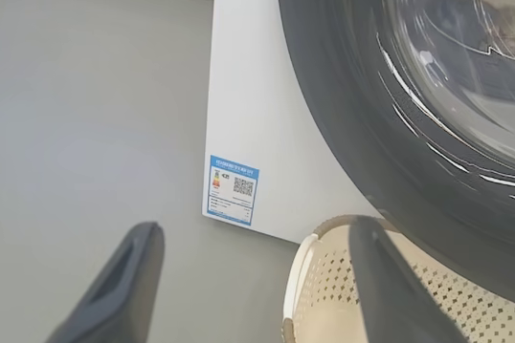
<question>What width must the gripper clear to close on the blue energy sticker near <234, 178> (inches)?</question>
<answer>My estimate is 2.5 in.</answer>
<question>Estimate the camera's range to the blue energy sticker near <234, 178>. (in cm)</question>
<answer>Somewhere near 59.3 cm.</answer>
